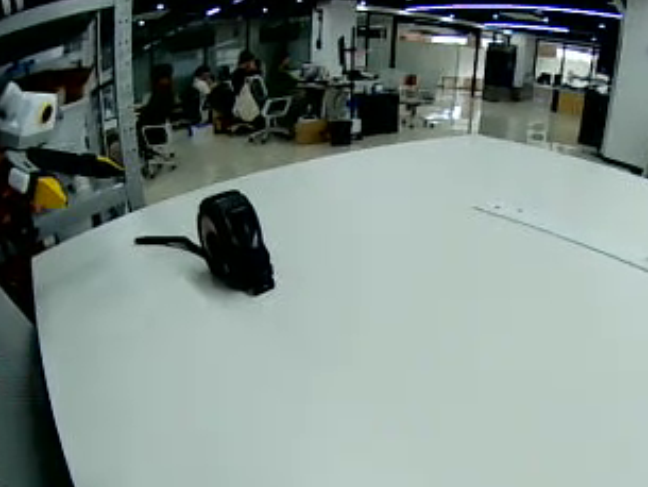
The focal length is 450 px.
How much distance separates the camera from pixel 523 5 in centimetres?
559.8

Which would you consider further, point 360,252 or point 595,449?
point 360,252

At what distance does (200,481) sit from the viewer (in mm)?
240

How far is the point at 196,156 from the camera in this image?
5.098 m

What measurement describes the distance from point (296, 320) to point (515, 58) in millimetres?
6714

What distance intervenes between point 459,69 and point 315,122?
2.680m

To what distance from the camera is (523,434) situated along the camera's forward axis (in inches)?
9.74

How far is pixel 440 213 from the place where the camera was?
0.636 meters

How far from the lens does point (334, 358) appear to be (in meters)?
0.341

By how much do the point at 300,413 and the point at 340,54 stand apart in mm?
6563

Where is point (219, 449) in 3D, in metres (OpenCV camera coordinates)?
(-0.071, 0.125, 0.262)

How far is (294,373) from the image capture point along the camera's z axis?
32.8 cm

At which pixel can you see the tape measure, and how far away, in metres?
(236, 241), 0.430 metres

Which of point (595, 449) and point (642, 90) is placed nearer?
point (595, 449)

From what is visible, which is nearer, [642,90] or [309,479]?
[309,479]

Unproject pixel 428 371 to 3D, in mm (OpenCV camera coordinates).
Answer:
(76, 93, 316)

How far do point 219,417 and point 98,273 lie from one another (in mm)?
354

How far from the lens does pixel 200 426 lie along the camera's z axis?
0.283 meters
